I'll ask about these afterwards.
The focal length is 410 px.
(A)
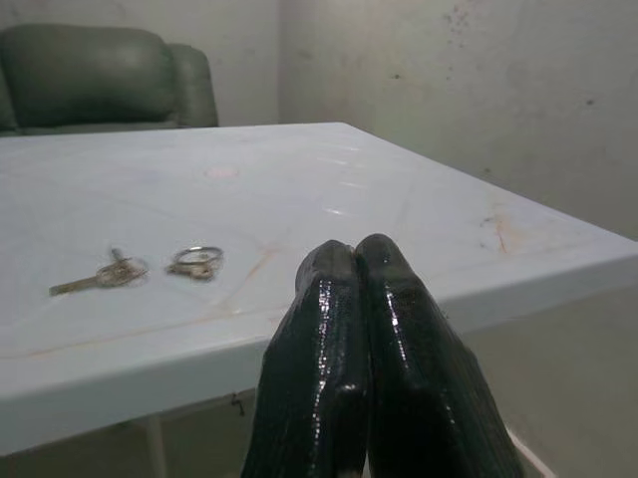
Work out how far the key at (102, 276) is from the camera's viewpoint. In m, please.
The distance between the lens and the key at (102, 276) is 0.321 metres.
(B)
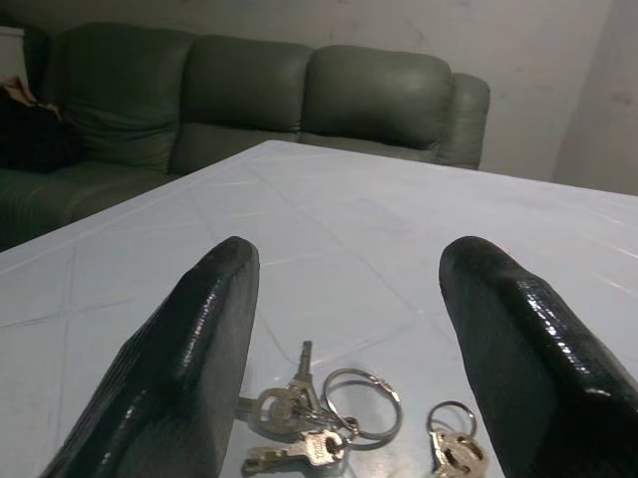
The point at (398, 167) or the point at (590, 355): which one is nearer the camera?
Out of the point at (398, 167) and the point at (590, 355), closest to the camera is the point at (590, 355).
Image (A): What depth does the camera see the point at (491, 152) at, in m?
In camera coordinates, the point at (491, 152) has a depth of 0.900 metres.
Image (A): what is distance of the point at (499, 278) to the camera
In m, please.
Looking through the camera, the point at (499, 278) is about 0.359 metres away.
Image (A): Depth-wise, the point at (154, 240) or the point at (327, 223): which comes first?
Of the two, the point at (154, 240) and the point at (327, 223), the one nearest the camera is the point at (154, 240).
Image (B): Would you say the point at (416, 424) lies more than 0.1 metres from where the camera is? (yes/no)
Yes.
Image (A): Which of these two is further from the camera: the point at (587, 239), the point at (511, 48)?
Looking at the point at (587, 239) and the point at (511, 48), the one further back is the point at (511, 48).
